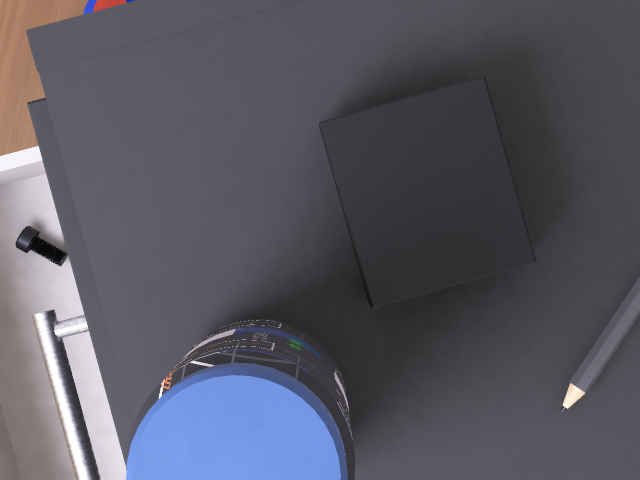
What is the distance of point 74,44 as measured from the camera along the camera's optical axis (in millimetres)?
482

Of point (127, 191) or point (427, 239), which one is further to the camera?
point (127, 191)

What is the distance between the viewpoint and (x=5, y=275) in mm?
749

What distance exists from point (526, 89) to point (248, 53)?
0.367 ft

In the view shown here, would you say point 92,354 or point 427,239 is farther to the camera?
point 92,354

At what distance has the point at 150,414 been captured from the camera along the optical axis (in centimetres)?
35.6

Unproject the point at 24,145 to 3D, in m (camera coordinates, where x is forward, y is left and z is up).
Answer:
(1.166, 0.285, 0.091)

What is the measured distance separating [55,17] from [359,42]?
2.439 feet

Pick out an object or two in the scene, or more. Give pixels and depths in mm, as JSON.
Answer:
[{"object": "bolt", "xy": [39, 246], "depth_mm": 736}]

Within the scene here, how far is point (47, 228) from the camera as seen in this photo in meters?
0.75

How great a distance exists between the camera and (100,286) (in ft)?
1.59

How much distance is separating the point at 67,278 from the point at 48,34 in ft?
0.95

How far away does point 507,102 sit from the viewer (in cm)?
48.4

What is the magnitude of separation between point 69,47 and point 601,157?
217mm

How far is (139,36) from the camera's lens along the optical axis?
0.48 meters

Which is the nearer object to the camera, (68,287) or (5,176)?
(5,176)

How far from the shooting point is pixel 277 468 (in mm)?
355

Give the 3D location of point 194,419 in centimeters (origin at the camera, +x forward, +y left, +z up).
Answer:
(35.5, 3.7, -5.3)
